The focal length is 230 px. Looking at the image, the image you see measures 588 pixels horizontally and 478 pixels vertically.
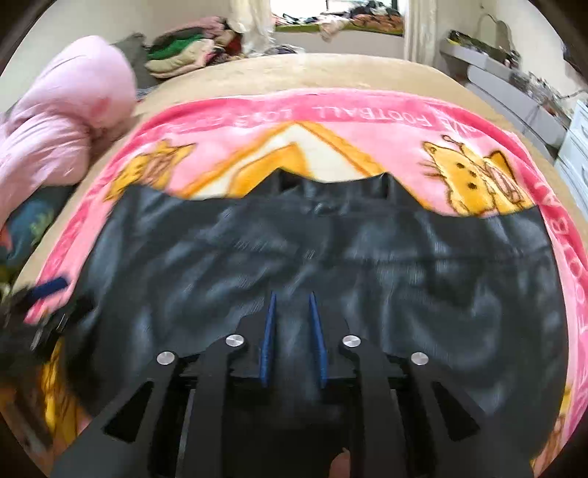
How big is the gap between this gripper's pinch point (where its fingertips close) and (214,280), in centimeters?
5.8

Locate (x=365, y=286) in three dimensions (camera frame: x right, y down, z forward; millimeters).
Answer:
(45, 28, 135)

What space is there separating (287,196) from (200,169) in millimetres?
191

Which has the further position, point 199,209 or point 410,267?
point 199,209

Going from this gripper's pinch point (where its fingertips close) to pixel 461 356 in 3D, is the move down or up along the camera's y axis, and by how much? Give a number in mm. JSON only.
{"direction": "down", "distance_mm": 33}

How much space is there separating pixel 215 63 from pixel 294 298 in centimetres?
198.3

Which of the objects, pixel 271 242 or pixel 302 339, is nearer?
pixel 302 339

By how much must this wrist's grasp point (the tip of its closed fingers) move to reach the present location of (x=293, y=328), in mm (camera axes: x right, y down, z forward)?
(-1, 10, -14)

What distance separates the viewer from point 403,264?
14.0 cm

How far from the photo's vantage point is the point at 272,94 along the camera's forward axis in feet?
1.589

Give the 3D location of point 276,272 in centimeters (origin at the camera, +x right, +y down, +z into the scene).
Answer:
(-1.1, 2.0, 14.6)

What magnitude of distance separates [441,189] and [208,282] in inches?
10.73

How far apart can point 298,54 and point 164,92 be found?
0.841 meters

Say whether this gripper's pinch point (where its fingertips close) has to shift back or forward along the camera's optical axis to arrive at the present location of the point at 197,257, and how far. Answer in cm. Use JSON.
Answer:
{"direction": "forward", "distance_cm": 3.0}

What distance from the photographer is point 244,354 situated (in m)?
0.072

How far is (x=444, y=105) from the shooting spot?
37.9cm

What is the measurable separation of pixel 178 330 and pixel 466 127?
57.1 cm

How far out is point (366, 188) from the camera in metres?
0.221

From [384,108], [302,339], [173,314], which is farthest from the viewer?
[384,108]

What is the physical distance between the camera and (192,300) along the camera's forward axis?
13.8 cm

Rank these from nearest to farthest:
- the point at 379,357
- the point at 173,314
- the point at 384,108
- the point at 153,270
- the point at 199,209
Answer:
the point at 379,357, the point at 173,314, the point at 153,270, the point at 199,209, the point at 384,108

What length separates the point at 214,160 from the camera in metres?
0.322

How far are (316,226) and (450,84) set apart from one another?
1.079 metres

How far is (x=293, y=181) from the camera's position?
22.5 centimetres

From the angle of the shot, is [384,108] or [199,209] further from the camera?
[384,108]

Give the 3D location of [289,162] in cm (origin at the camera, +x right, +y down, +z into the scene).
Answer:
(-0.4, -10.7, 29.3)

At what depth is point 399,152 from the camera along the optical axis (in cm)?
28.1
